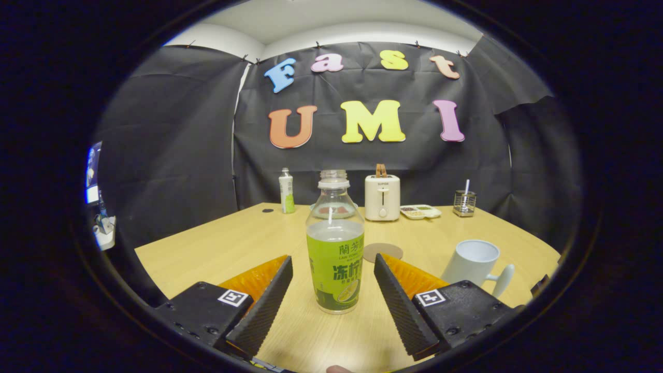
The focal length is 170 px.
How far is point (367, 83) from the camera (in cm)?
76.1
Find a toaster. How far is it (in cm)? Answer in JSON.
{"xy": [380, 188], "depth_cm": 55.0}
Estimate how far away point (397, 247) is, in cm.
36.2
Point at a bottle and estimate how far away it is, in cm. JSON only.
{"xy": [334, 221], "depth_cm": 15.6}
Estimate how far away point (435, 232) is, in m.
0.428
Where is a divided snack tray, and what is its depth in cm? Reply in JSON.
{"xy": [417, 211], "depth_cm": 61.6}
